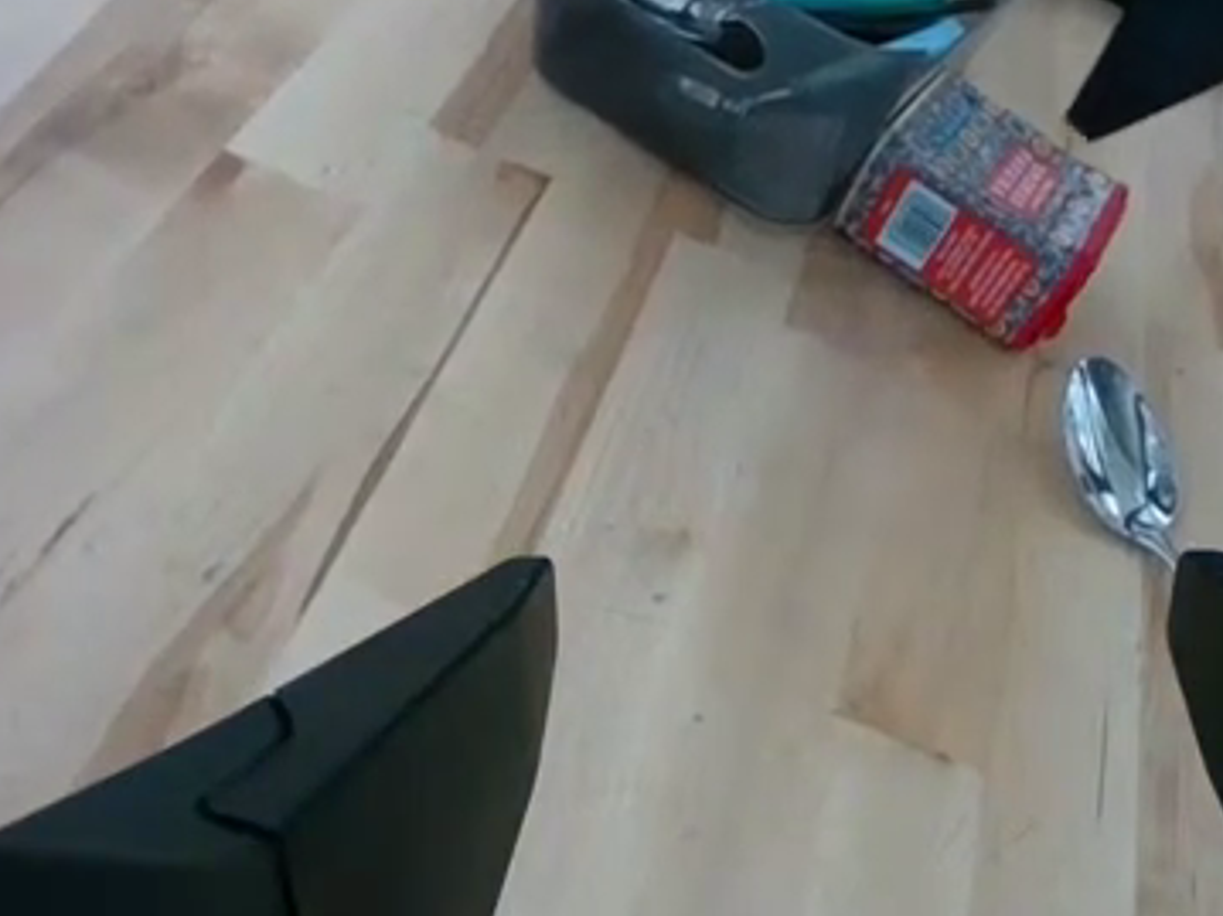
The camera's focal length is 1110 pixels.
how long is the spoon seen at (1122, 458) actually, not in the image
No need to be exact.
7 centimeters

